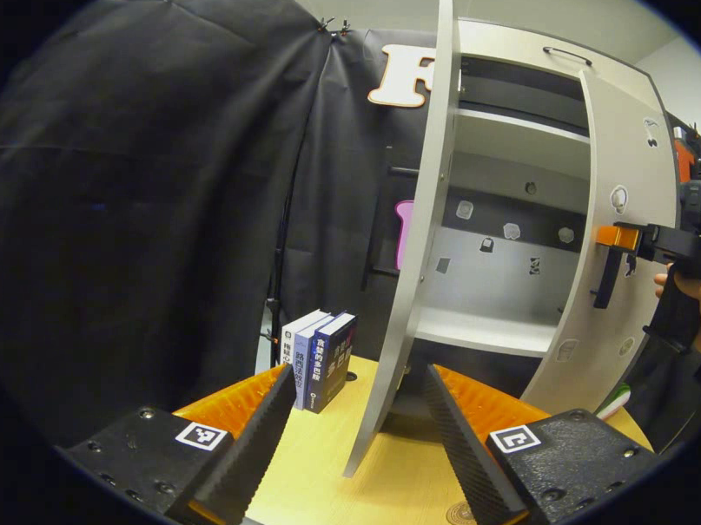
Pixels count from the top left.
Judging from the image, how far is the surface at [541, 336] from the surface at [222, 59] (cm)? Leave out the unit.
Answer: 90.1
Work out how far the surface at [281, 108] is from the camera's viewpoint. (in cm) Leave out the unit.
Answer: 58.5
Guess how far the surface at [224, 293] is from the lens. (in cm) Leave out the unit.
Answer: 64.8
